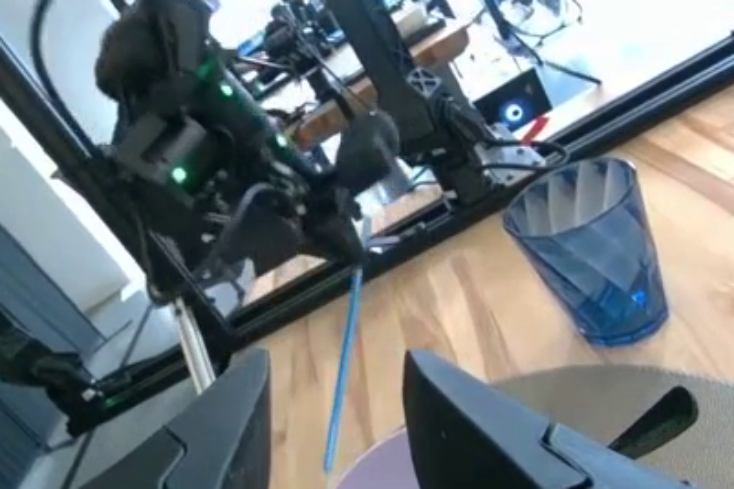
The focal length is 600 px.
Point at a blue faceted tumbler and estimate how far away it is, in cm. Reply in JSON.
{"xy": [595, 240], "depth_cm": 37.5}
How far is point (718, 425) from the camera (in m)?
0.339
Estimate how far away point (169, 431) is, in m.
0.075
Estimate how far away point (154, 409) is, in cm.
79.0
